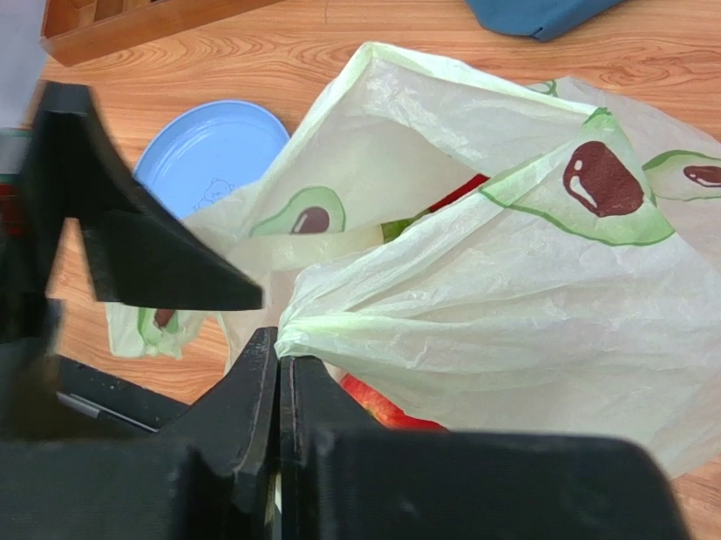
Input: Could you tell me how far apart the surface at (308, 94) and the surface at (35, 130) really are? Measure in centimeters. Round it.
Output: 43 centimeters
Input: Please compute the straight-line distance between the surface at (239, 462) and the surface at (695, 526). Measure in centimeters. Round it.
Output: 41 centimeters
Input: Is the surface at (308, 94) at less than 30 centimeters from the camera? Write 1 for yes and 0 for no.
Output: 0
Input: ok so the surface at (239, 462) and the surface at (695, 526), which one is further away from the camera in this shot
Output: the surface at (695, 526)
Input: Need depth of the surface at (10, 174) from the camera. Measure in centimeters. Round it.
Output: 15 centimeters
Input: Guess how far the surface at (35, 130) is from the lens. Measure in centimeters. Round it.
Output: 16 centimeters
